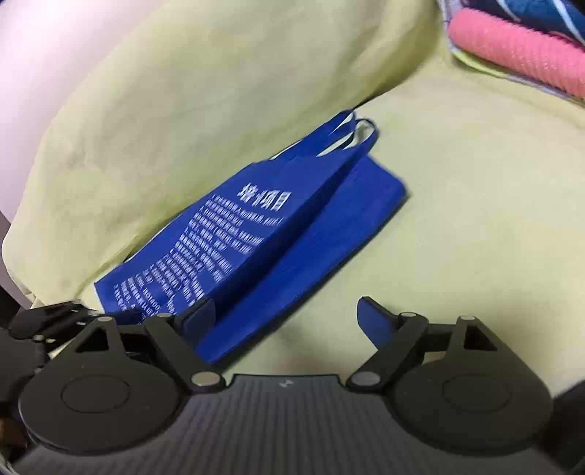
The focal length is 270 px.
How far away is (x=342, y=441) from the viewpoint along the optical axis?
0.134 ft

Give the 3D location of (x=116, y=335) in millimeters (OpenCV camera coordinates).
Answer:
(-59, 29, 73)

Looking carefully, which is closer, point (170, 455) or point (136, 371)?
point (170, 455)

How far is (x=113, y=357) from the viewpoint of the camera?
0.06 metres

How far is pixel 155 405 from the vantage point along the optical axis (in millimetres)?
46

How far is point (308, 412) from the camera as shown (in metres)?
0.05

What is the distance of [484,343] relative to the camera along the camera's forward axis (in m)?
0.07

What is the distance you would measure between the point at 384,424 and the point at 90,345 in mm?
91

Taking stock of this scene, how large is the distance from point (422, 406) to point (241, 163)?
23.79 inches

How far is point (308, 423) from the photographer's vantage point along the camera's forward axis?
0.05 m

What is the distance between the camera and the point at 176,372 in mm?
61

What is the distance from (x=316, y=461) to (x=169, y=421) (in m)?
0.03

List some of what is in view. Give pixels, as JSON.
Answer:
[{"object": "yellow-green cover", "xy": [475, 219]}]

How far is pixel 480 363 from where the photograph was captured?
5.7 cm

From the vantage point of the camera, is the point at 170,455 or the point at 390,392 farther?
the point at 390,392

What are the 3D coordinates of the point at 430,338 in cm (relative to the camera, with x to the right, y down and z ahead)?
(4.8, 3.2, 8.5)

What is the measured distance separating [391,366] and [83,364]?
84 millimetres
